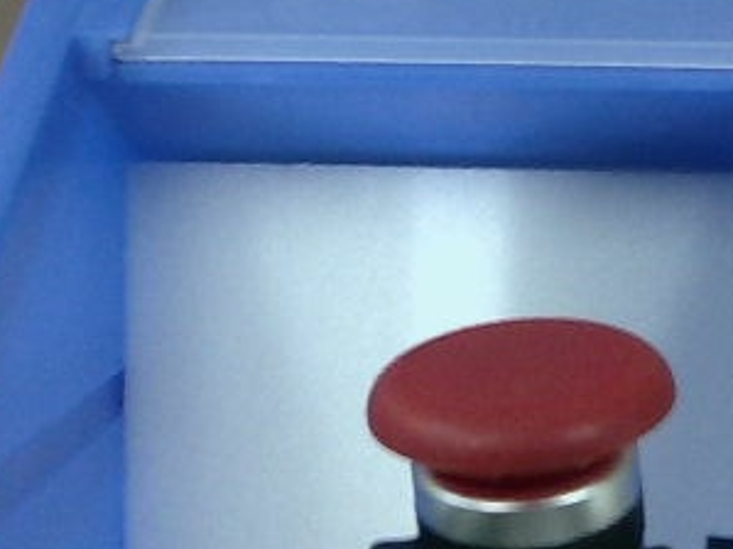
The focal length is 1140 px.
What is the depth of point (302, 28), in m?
0.223
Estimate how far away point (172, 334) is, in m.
0.266
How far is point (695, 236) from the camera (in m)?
0.265
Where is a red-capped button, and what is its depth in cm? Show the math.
Pixel: (516, 408)
Opposite edges: (368, 409), (668, 409)
Apparent size = 668 - 368 = 300 px
True size ~ 4.0 cm
Distance = focal length * true size / apparent size = 1140 * 4.0 / 300 = 15.2 cm
